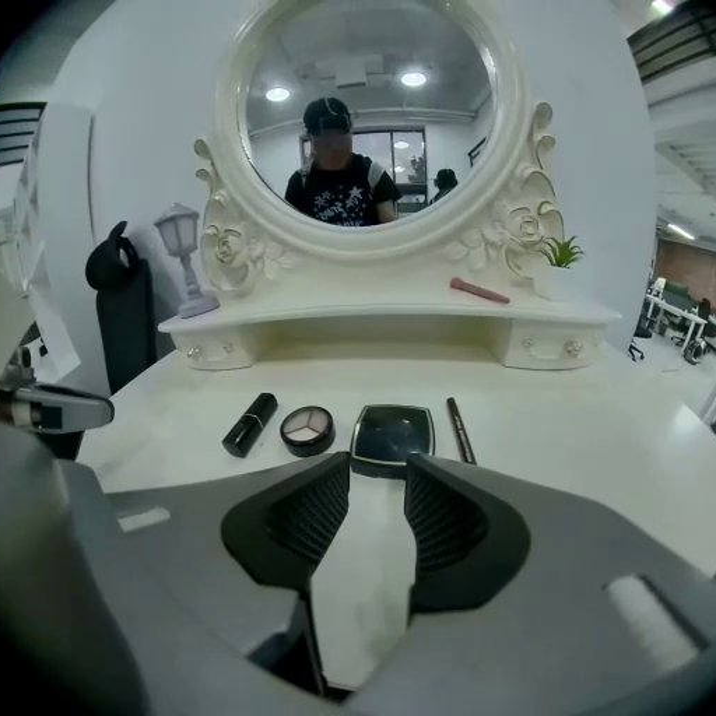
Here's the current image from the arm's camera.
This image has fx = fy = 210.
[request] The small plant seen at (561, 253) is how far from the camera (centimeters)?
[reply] Somewhere near 22.5 cm.
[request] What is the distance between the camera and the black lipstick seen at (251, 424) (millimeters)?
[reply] About 178 mm.
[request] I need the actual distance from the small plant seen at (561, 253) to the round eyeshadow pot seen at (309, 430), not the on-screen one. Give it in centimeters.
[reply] roughly 37.7 cm
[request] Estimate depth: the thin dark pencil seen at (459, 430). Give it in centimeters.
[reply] Roughly 18.2 cm from the viewpoint.
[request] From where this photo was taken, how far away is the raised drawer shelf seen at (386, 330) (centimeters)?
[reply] 36.5 cm.
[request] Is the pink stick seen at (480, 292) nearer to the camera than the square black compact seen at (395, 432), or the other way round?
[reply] The square black compact is closer.
